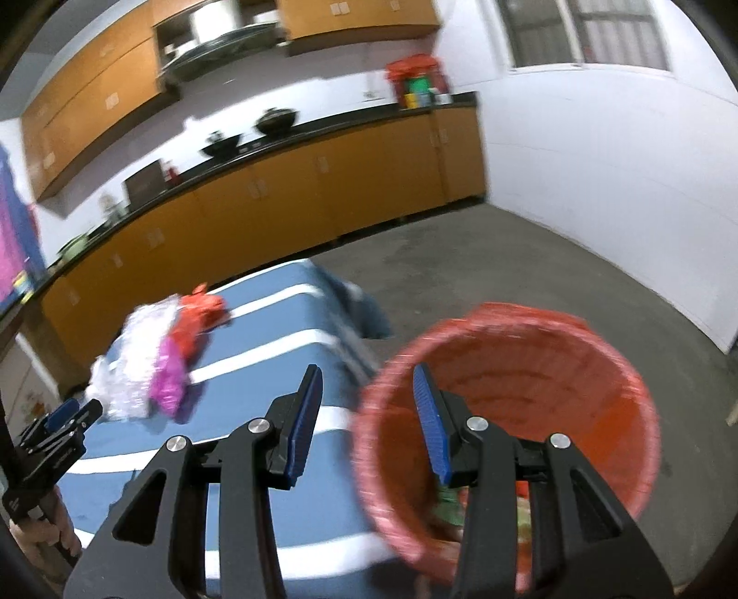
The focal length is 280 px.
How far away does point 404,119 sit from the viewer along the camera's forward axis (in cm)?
150.9

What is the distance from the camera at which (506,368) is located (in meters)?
0.317

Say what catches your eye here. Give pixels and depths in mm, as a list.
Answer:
- red bin [531,368]: 304 mm

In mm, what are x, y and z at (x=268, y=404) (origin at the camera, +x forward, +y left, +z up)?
(277, 108, -112)

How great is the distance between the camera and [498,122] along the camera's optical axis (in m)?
1.447

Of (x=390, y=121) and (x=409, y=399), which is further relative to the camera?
(x=390, y=121)

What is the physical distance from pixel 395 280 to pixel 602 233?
1120 millimetres

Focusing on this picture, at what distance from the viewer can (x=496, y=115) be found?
4.698 feet

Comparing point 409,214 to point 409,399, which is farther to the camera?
point 409,214

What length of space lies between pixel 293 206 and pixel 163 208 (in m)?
0.856

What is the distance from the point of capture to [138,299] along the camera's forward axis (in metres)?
1.556

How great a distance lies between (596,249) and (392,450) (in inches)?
60.03

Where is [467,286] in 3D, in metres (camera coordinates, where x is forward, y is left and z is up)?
(1.196, -0.432, 0.055)

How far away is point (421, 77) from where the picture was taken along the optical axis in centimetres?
161.7

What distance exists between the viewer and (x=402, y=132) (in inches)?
61.10

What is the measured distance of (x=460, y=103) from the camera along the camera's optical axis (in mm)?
1521

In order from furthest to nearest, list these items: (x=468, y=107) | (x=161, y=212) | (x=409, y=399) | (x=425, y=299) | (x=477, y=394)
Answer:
1. (x=468, y=107)
2. (x=161, y=212)
3. (x=425, y=299)
4. (x=477, y=394)
5. (x=409, y=399)
